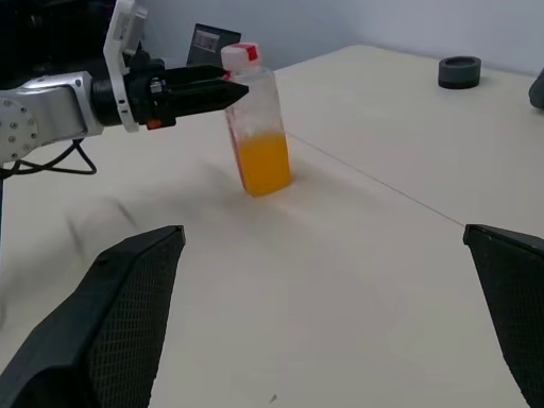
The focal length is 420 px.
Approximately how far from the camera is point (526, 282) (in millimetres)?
76

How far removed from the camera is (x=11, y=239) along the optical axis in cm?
44.7

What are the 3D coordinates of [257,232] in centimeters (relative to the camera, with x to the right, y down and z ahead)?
(-1.3, 2.7, 39.3)

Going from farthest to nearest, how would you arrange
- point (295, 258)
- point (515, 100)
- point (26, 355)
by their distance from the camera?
point (515, 100)
point (295, 258)
point (26, 355)

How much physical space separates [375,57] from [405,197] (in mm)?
471

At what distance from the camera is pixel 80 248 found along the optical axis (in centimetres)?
41.2

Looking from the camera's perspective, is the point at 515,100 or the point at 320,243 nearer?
the point at 320,243

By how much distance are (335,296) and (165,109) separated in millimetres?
224

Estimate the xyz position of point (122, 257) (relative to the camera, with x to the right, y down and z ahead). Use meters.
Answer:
(-0.027, 0.010, 0.077)

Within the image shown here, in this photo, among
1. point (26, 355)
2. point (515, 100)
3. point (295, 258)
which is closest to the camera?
point (26, 355)

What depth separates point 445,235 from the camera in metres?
0.35

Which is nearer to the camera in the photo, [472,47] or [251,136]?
[251,136]

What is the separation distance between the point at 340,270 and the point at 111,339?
11.13 inches

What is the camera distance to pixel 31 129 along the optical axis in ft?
1.17

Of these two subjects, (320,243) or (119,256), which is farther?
(320,243)

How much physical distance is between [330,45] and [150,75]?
630mm

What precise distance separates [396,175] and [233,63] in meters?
0.20

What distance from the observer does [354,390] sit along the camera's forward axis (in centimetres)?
24.5

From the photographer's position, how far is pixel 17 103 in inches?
13.68

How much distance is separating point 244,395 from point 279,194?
22.7cm

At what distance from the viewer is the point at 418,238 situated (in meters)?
0.35

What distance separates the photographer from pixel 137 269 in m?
0.07

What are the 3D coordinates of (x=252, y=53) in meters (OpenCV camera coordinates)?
(-0.018, -0.140, 0.389)
